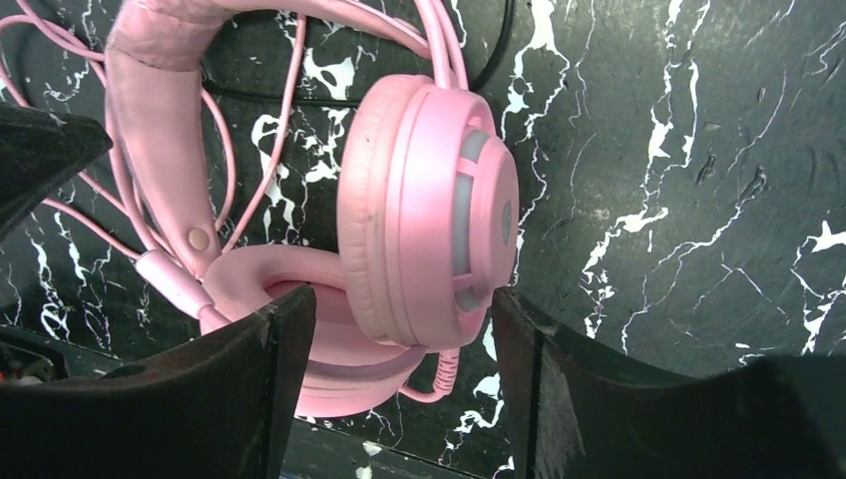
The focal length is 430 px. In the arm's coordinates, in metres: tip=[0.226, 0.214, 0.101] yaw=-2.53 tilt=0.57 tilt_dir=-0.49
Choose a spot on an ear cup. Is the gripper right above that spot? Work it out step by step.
Ear cup: pixel (371, 140)
Going straight down, the gripper lands at: (400, 295)
Error right in the image ≈ -0.008 m
Error up in the image ≈ 0.052 m
Image right, in the arm's axes = (cos(yaw), sin(yaw)) = (cos(-2.53), sin(-2.53)) = (-0.819, -0.574)
Image up, in the arm's axes = (-sin(yaw), cos(yaw)) = (0.574, -0.819)
Move = error right × image right + error up × image up = -0.008 × (-0.819, -0.574) + 0.052 × (0.574, -0.819) = (0.036, -0.038) m
Goal = tip + move = (0.226, 0.214) + (0.036, -0.038) = (0.262, 0.176) m
Length of the move = √(0.036² + (-0.038)²) = 0.052 m
Lined up (within 0.02 m)? 0.052 ≥ 0.02, so no
